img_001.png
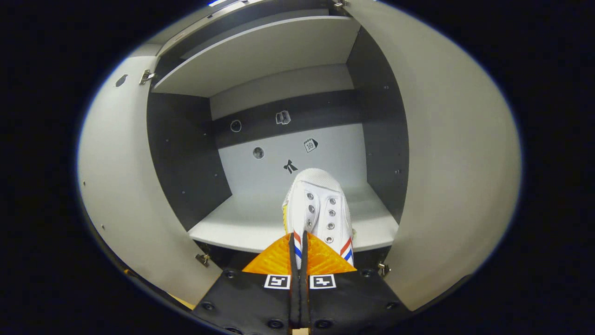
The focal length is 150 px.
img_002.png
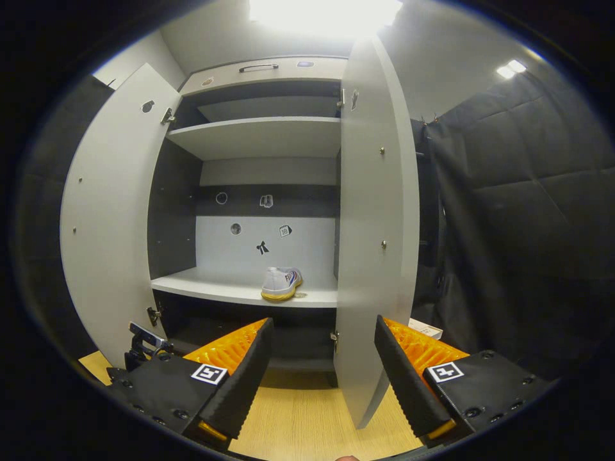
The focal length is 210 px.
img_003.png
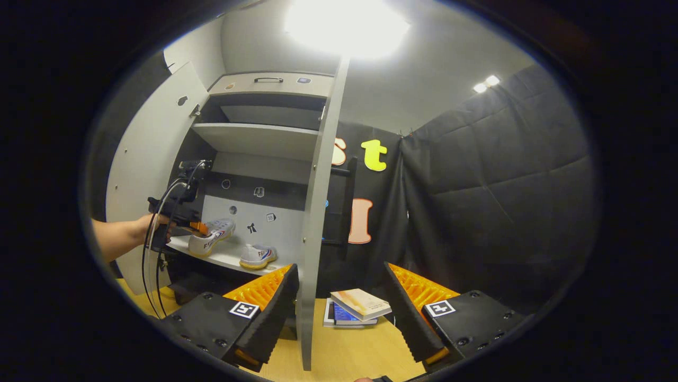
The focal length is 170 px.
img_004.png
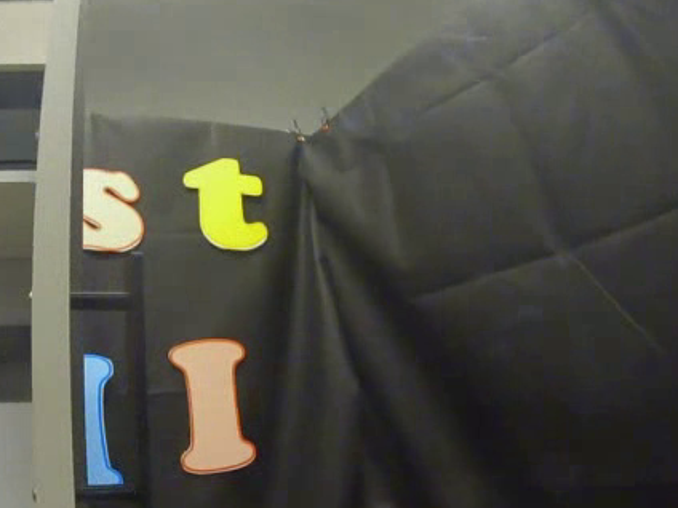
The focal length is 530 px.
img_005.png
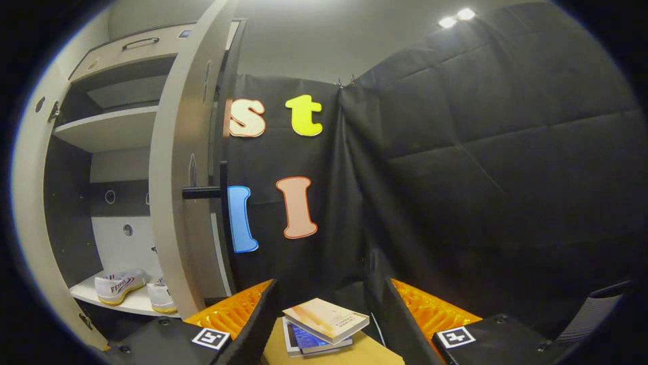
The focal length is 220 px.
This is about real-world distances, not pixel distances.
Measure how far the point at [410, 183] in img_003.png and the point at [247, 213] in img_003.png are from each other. 1.032 m
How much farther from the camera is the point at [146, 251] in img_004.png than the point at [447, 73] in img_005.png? 0.559 m
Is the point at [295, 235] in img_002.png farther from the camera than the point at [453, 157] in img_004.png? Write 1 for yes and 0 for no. 0
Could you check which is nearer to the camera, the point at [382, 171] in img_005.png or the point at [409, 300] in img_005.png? The point at [409, 300] in img_005.png
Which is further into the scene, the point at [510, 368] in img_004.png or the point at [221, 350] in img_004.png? The point at [221, 350] in img_004.png
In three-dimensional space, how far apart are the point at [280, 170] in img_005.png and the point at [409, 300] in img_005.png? 1.042 m
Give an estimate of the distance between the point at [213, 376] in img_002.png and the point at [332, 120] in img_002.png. 0.527 m
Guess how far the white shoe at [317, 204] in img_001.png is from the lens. 0.154 m
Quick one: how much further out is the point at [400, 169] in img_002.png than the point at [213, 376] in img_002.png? 0.088 m
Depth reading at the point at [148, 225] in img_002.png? 0.410 m
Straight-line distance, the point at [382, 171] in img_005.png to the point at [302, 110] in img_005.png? 0.622 m
